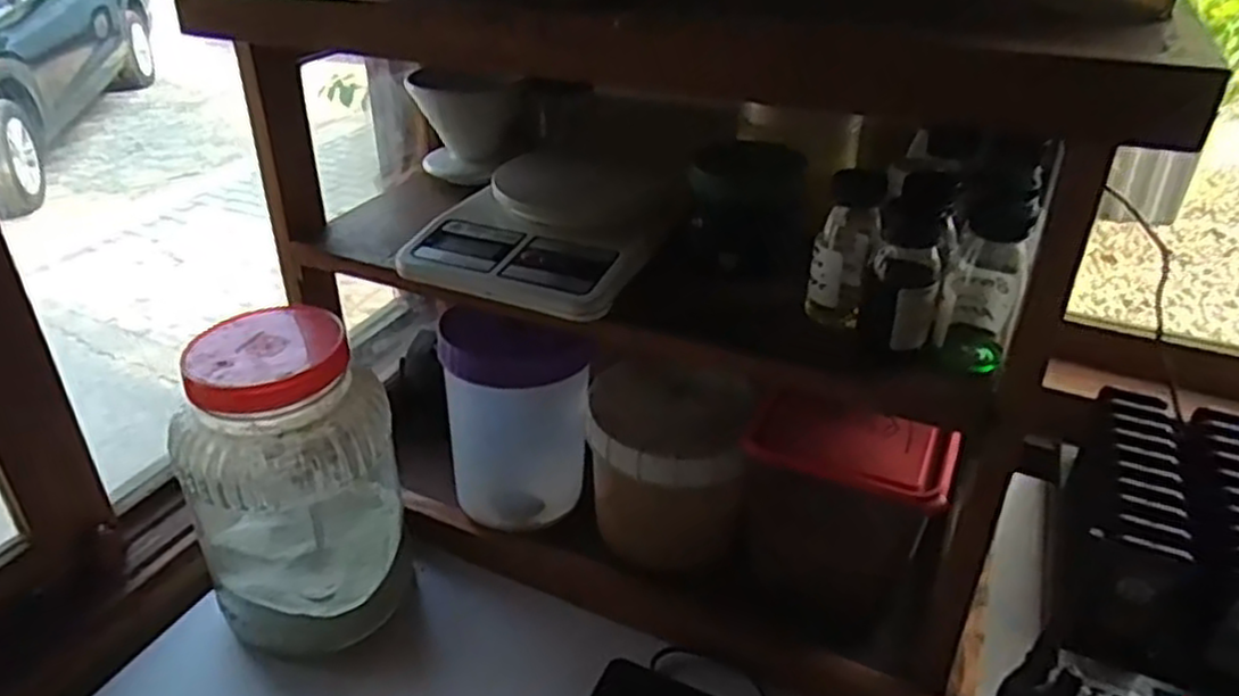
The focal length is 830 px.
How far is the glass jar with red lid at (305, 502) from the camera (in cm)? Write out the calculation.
Edges: (236, 315), (346, 648)
Actual span ≈ 26.3 cm
Span in the image = √((346 - 236)² + (648 - 315)²) = 351 px
Depth = focal length · actual span / span in the image = 830 · 26.3 / 351 = 62.2 cm
